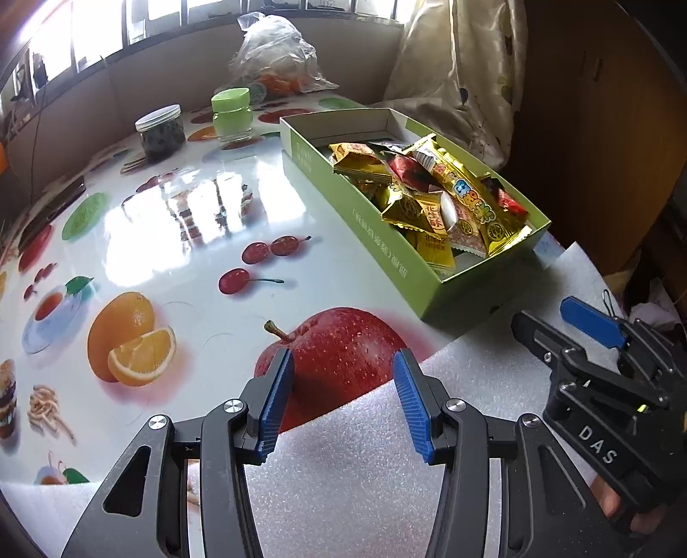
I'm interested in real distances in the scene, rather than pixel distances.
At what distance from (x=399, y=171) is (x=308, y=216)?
8.7 centimetres

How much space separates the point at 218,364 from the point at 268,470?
0.197 feet

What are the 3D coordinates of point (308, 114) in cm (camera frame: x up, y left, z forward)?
(19.0, 3.6, 24.2)

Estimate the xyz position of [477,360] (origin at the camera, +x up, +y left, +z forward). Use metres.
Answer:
(-0.039, -0.074, 0.126)

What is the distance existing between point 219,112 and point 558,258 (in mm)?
403

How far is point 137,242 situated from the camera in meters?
0.17

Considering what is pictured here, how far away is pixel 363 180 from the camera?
166mm

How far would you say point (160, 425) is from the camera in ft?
0.20

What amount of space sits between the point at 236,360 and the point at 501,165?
0.68 metres

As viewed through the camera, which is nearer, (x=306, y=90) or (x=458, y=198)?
(x=458, y=198)

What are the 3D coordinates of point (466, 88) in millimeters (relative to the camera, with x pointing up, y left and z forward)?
(464, -290, 428)

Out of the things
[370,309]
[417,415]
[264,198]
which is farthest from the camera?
[264,198]

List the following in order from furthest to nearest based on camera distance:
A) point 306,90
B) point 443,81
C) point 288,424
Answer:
point 443,81, point 306,90, point 288,424

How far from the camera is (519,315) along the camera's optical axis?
4.94 inches

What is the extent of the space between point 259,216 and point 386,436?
0.17m

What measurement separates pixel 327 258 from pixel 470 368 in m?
0.11

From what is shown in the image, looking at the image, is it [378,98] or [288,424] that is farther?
[378,98]

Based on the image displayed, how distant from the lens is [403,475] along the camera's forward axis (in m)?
0.09

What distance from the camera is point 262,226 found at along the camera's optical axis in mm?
184

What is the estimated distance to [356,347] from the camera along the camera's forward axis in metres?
0.14

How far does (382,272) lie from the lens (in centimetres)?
16.5

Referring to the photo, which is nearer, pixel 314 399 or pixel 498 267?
pixel 314 399

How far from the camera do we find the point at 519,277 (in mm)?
170
